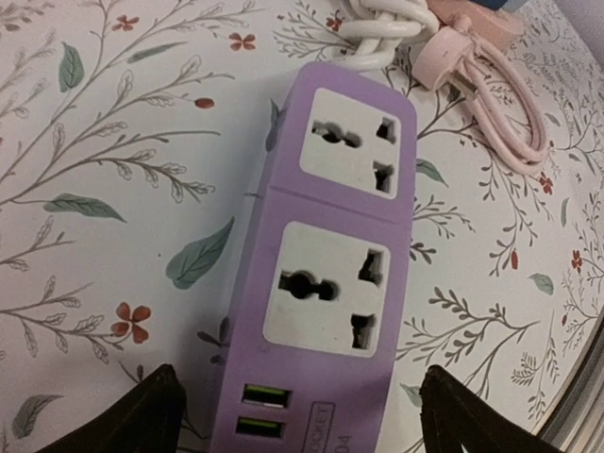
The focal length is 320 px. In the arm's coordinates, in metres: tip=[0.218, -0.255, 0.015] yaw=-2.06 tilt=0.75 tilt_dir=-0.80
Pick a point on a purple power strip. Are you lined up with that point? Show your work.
Purple power strip: at (332, 394)
Where the gripper would land if lowered vertically: (300, 388)
Error right in the image ≈ 0.005 m
Error up in the image ≈ 0.001 m
Image right, in the arm's axes = (cos(yaw), sin(yaw)) = (cos(-2.06), sin(-2.06)) = (-0.470, -0.883)
Image up, in the arm's axes = (-sin(yaw), cos(yaw)) = (0.883, -0.470)
Move = error right × image right + error up × image up = 0.005 × (-0.470, -0.883) + 0.001 × (0.883, -0.470) = (-0.001, -0.005) m
Target = tip + move = (0.218, -0.255) + (-0.001, -0.005) = (0.217, -0.260) m
Length of the move = √((-0.001)² + (-0.005)²) = 0.005 m
Lined up (within 0.02 m)? 0.005 < 0.02, so yes
